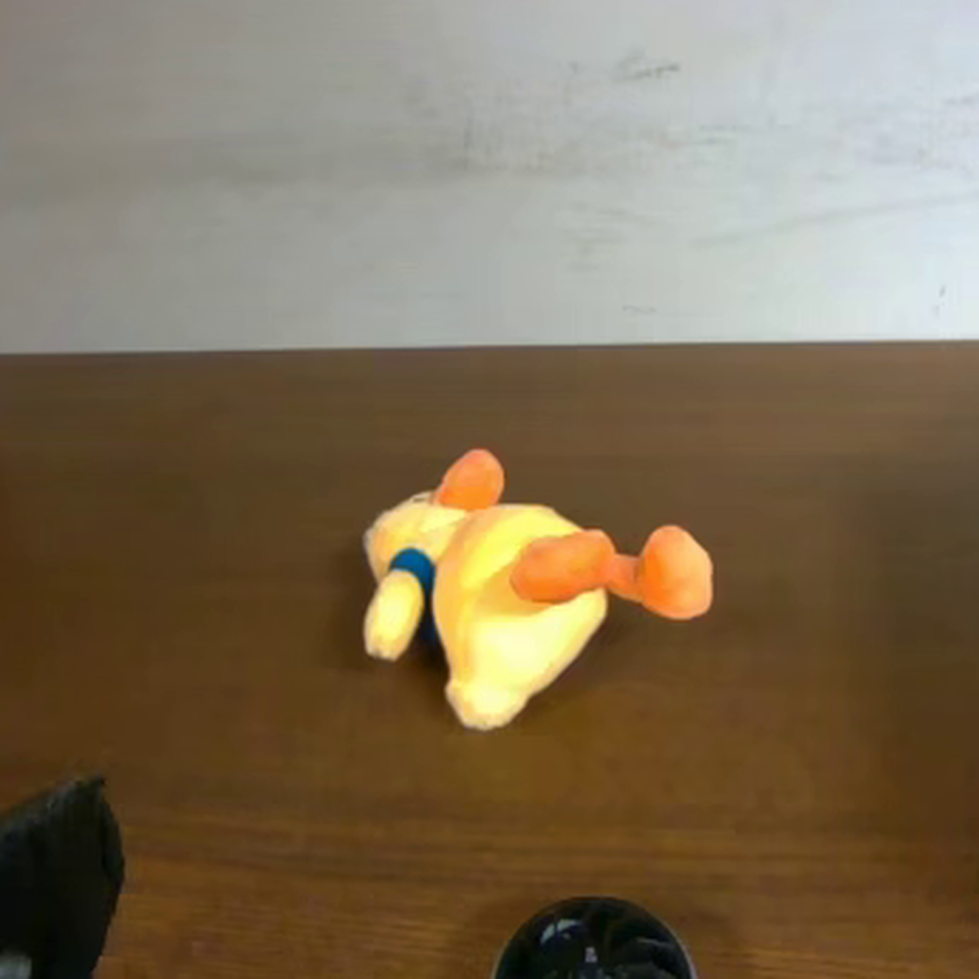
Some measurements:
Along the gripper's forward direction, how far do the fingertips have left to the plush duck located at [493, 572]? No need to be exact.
20 cm.
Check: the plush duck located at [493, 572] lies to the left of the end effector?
Yes.
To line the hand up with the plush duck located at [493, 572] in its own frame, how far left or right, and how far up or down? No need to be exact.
Left 2 cm, then down 9 cm.
